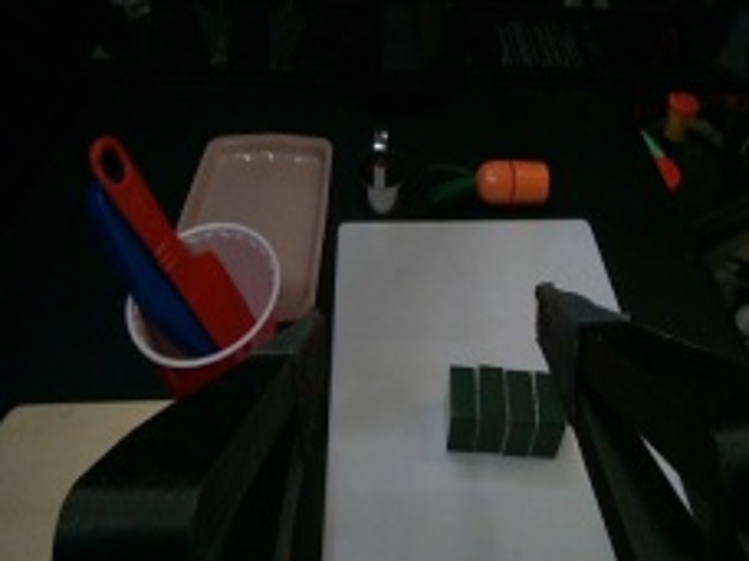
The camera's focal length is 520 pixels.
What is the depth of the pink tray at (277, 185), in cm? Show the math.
Actual size: about 14.1 cm
Edges: (182, 216), (323, 231)
Size in pixels = sqrt((323 - 182)^2 + (231 - 216)^2) = 142 px
Depth = focal length * actual size / size in pixels = 520 * 14.1 / 142 = 51.6 cm
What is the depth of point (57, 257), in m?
0.484
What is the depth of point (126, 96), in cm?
63.7
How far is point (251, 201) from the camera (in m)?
0.544
